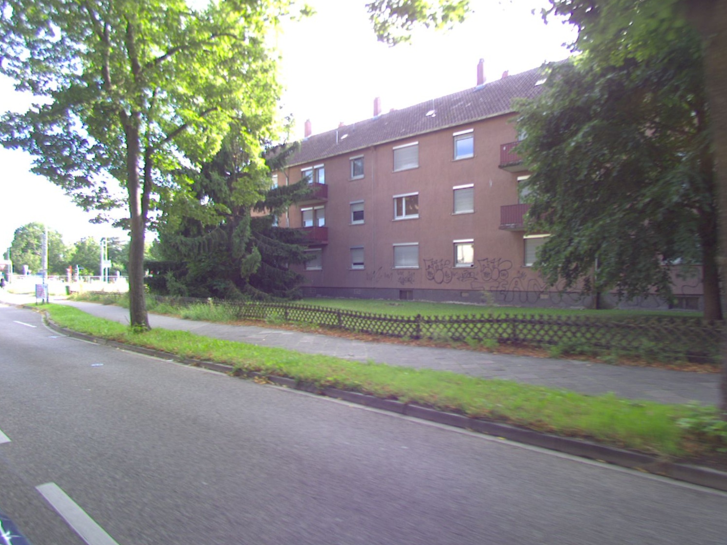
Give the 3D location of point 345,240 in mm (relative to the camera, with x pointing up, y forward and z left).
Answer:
(1986, 31072, 1124)

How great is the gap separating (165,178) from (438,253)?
15.6 m

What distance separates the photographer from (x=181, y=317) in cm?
1796

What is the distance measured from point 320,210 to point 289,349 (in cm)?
2271

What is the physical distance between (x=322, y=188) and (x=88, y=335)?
20330mm

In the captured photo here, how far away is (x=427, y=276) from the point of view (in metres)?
26.7

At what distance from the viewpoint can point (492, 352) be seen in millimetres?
9240

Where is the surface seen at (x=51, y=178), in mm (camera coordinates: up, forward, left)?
(2150, 11778, 7362)

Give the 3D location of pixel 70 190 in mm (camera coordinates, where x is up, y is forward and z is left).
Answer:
(2106, 13159, 7750)

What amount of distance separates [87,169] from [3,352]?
15.8 feet

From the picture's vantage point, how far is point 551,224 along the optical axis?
13.7 meters

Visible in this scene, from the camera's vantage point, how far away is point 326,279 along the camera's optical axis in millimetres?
32344

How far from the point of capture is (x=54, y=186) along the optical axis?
13278mm

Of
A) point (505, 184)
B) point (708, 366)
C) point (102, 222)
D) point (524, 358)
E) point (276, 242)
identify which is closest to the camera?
point (708, 366)

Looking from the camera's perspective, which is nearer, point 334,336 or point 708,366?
point 708,366

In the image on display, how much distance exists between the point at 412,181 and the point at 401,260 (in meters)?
4.37

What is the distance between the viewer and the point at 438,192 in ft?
85.7

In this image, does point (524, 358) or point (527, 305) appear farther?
point (527, 305)

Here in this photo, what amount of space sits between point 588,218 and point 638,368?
5.47 metres

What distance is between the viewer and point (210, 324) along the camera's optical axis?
1648 cm

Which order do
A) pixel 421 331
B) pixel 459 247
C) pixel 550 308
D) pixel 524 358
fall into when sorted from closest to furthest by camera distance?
pixel 524 358, pixel 421 331, pixel 550 308, pixel 459 247

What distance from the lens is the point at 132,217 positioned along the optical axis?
1228 cm

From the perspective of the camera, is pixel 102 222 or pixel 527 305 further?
pixel 527 305
